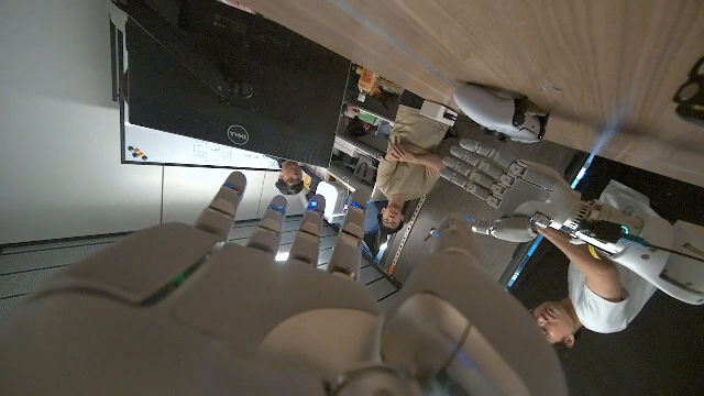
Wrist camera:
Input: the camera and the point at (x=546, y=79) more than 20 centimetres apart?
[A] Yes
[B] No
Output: [A] Yes
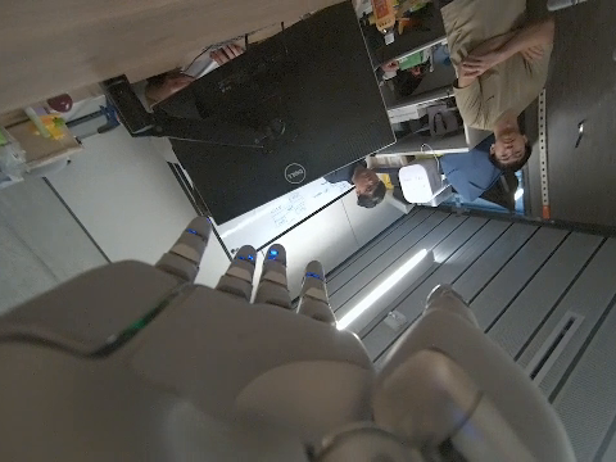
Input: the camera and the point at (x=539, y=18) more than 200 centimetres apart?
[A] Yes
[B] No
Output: [B] No
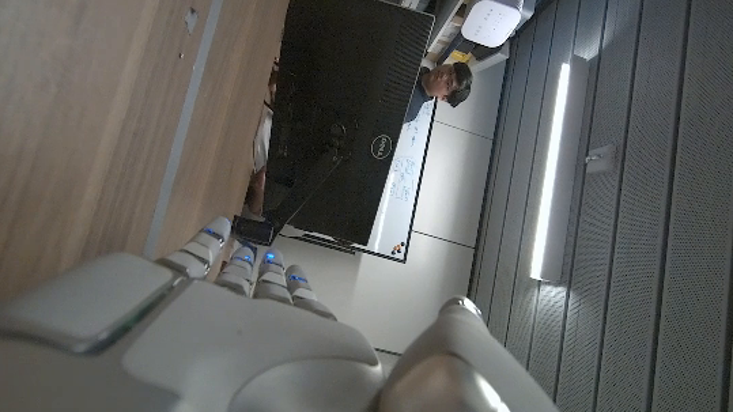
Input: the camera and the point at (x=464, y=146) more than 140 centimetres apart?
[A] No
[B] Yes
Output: [B] Yes
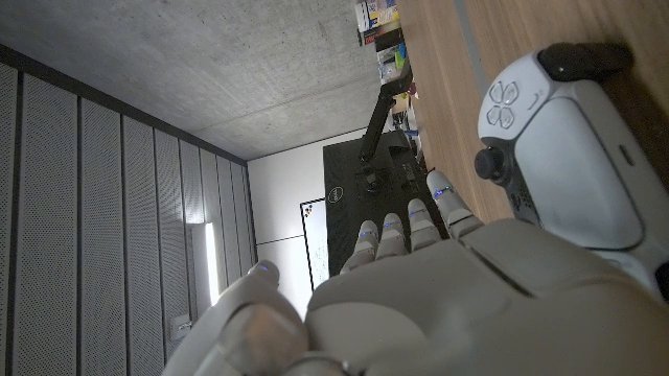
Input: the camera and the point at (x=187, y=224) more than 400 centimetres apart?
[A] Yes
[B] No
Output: [B] No
